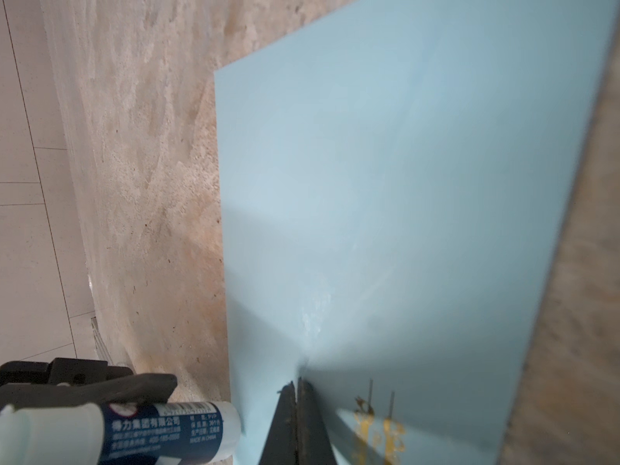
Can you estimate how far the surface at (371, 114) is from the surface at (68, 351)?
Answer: about 80.0 cm
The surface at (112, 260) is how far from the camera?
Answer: about 31.5 cm
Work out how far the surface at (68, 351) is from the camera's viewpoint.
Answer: about 55.4 cm
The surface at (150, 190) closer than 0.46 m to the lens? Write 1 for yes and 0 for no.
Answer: 1
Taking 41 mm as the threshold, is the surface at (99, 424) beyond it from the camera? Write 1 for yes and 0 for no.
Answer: 1
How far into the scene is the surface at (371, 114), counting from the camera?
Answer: about 6.6 cm
